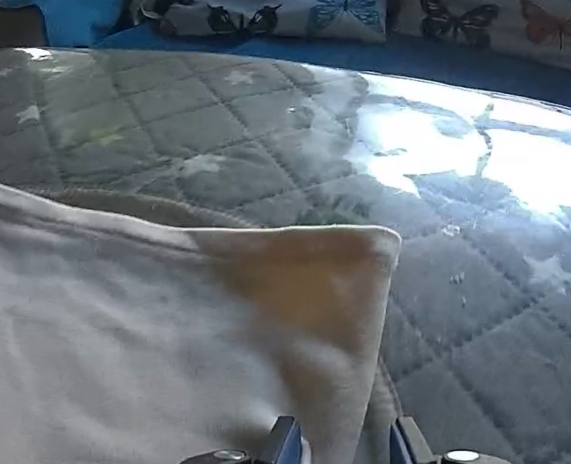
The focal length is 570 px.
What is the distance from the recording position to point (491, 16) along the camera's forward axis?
53.97 inches

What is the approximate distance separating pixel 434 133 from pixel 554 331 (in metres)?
0.16

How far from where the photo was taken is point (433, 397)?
0.594ft

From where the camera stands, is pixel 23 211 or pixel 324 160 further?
pixel 324 160

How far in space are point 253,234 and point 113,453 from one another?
10.4cm

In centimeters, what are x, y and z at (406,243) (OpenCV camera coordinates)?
(5.3, 0.5, 24.5)

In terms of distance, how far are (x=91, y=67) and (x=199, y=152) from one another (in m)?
0.18

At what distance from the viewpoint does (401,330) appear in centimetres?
20.6

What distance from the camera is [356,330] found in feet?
0.62

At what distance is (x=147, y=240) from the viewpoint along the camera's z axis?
246 millimetres

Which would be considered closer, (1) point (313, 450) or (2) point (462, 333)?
(1) point (313, 450)

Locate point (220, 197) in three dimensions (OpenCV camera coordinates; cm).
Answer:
(-3.2, -1.7, 27.6)

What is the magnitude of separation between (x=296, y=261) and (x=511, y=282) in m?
0.09

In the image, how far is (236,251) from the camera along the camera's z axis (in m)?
0.23

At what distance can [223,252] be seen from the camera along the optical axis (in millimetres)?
235

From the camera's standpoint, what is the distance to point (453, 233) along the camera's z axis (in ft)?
0.82

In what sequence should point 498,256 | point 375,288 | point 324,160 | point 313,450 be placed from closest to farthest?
point 313,450 < point 375,288 < point 498,256 < point 324,160

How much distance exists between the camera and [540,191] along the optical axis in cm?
27.8

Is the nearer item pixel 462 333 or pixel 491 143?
pixel 462 333

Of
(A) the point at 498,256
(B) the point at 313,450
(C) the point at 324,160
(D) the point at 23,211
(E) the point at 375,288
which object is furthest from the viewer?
(C) the point at 324,160

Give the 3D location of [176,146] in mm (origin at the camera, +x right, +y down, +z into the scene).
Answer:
(-62, -49, 317)

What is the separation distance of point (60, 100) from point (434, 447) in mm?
344

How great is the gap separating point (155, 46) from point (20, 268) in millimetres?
1255
